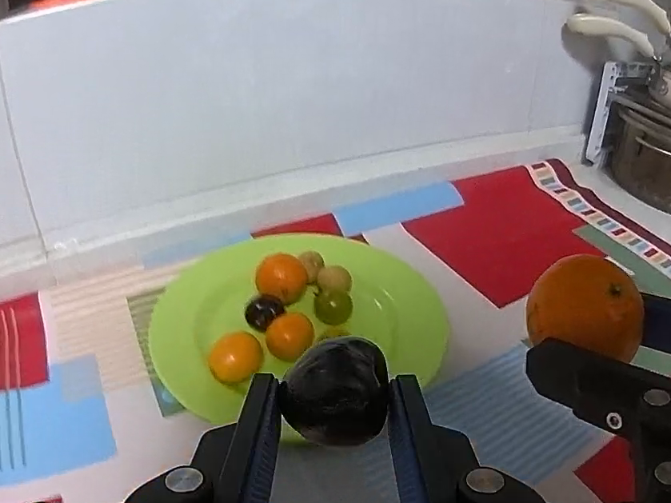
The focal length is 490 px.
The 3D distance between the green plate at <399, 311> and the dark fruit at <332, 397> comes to 27.8 cm.
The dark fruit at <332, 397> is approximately 2.6 cm in width.
